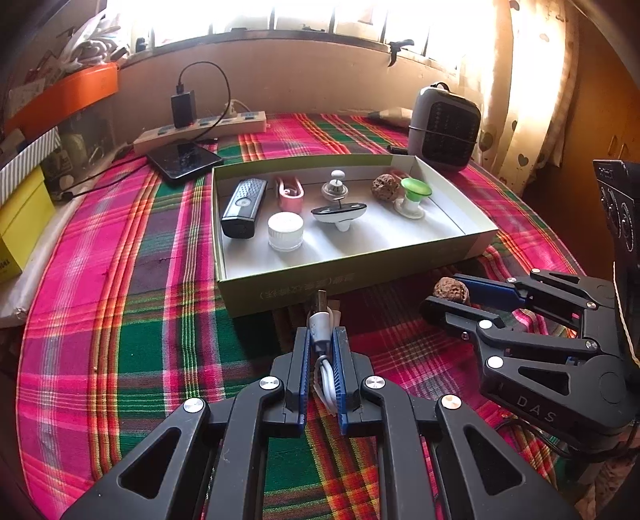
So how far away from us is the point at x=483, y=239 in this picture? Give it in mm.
190

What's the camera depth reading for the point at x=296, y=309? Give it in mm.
158

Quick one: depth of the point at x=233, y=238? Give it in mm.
190

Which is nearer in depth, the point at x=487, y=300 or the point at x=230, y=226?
point at x=487, y=300

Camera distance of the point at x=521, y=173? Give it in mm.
660

